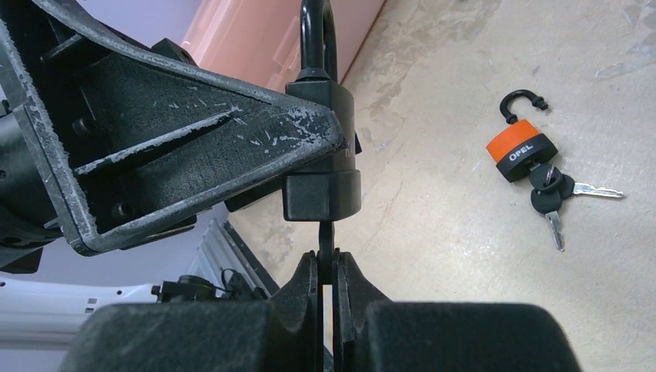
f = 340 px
The depth of pixel (149, 291) is forty-two centimetres.
Of pixel (503, 60) and pixel (146, 178), the one farther from the camera is pixel (503, 60).
Pixel (146, 178) and pixel (149, 291) are thirty-eight centimetres apart.
The z-distance from the camera to pixel (148, 225) is ten centimetres.
The z-distance from the camera to pixel (252, 21) is forty-five centimetres.
Along the camera's viewing axis, pixel (633, 295) is twenty-two centimetres out.
